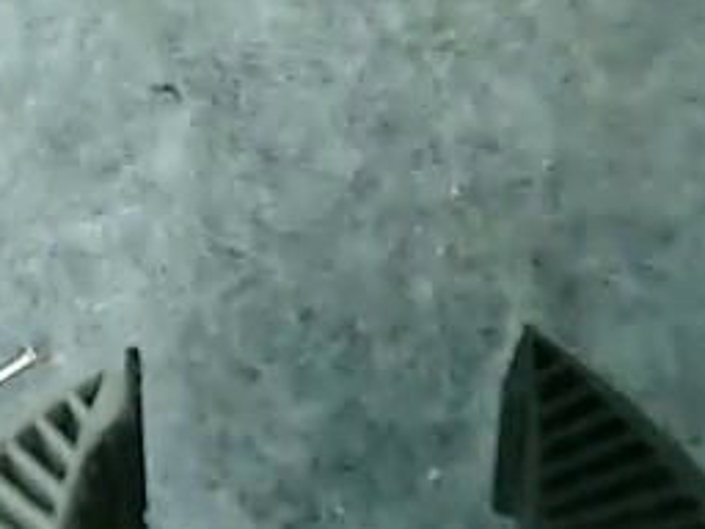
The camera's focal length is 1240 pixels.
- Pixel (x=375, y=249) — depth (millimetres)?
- 156 mm.
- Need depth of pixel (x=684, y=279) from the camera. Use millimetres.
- 149 mm.
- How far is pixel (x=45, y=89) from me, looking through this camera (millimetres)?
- 167 mm.
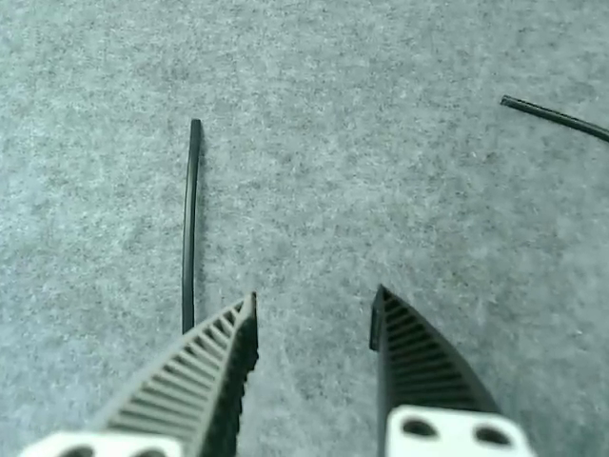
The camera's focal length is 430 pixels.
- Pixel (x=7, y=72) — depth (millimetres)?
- 263 mm.
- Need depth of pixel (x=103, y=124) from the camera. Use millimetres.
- 245 mm.
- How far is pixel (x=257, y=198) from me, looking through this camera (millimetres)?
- 223 mm.
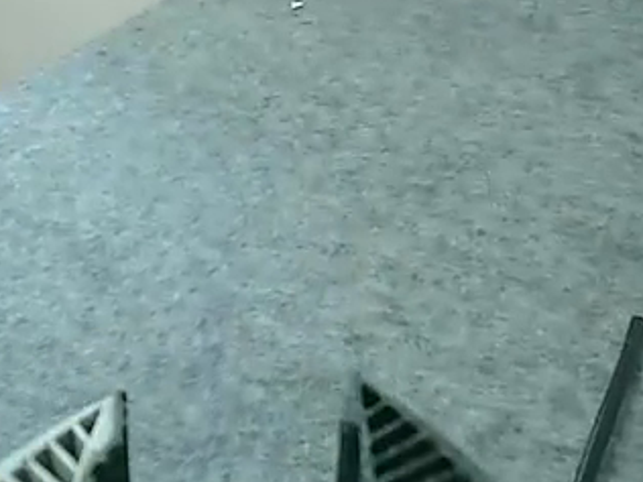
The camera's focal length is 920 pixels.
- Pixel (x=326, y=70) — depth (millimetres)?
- 468 mm.
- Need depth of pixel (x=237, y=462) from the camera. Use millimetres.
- 289 mm.
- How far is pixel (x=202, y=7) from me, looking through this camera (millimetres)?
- 532 mm.
